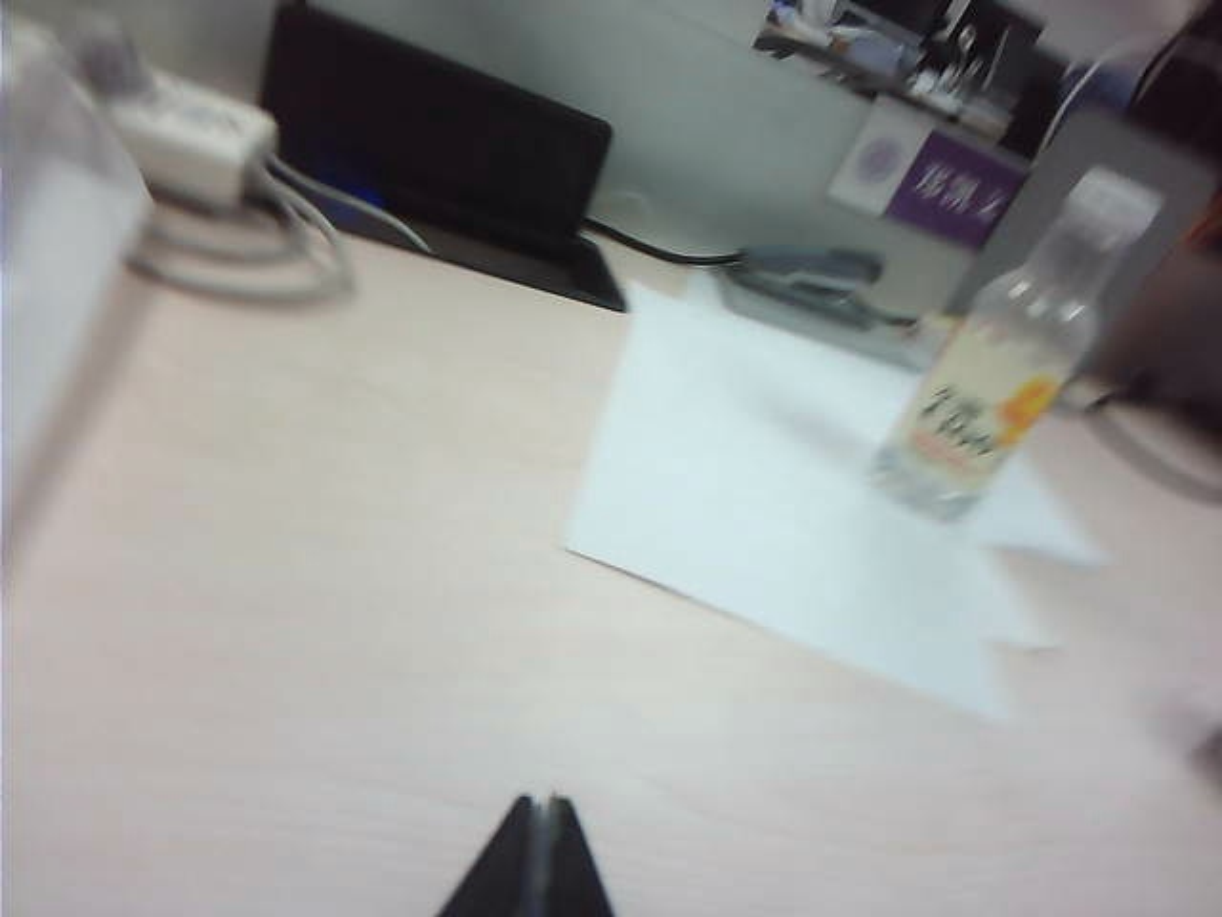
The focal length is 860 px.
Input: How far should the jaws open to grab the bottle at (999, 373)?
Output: 6.0 centimeters
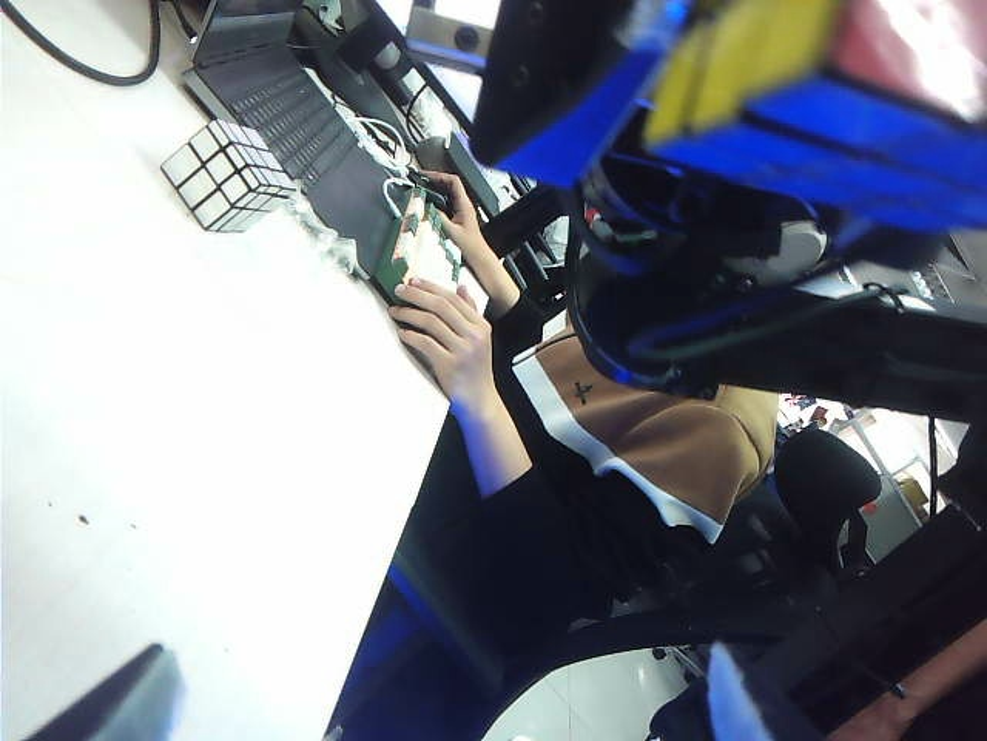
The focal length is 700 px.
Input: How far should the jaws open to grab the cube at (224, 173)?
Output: 7.4 centimeters
